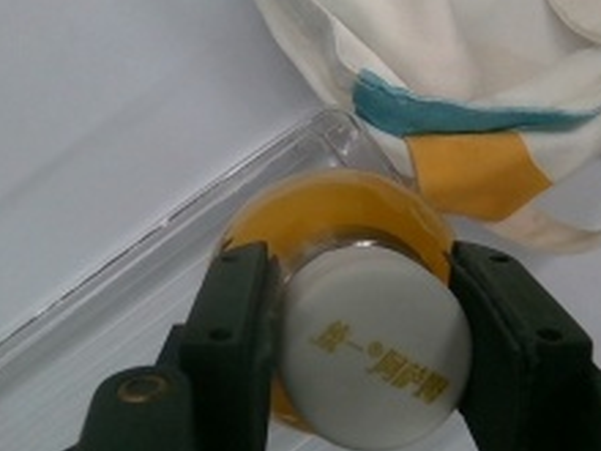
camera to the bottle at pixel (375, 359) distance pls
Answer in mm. Roughly 89 mm
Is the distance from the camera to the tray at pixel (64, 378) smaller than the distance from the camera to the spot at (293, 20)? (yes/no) No
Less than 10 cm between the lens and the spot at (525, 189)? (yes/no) No
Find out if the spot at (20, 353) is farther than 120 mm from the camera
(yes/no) Yes
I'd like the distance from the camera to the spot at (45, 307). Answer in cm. Roughly 28.7 cm
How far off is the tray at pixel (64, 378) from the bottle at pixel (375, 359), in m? Roughly 0.244 m
